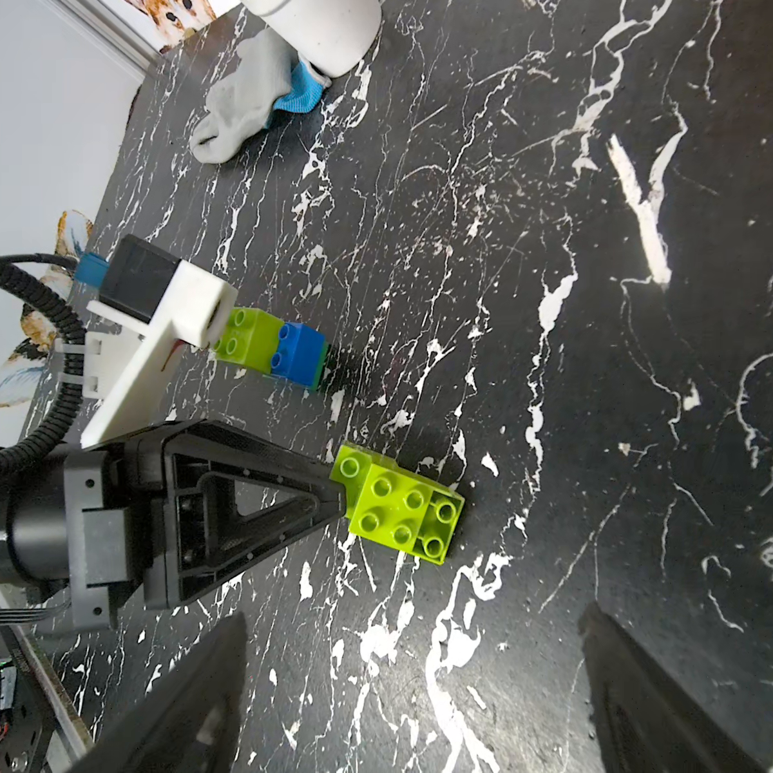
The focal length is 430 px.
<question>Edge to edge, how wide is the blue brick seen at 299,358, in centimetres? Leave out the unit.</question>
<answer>2.8</answer>
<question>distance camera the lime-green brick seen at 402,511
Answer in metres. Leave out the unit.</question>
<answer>0.199</answer>
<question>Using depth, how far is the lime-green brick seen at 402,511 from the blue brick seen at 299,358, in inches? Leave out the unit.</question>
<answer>4.3</answer>
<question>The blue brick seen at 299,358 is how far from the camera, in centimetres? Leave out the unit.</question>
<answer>25.6</answer>
